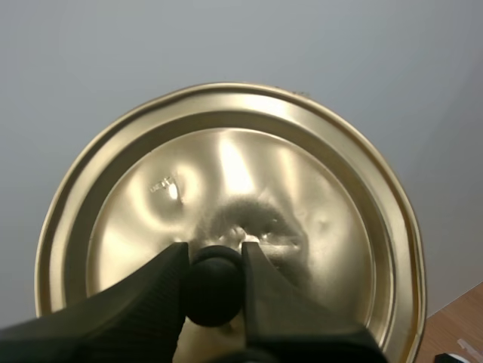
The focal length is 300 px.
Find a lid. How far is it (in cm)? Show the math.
Position in the image: (227, 164)
Edge pixels: (59, 187), (419, 236)
Size in pixels = √((419 − 59)² + (236 − 187)²) = 363 px
Real size ≈ 16.2 cm
Distance from the camera = focal length × real size / size in pixels = 300 × 16.2 / 363 = 13.4 cm
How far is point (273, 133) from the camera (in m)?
0.138
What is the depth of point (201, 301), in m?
0.111
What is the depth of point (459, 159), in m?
0.455
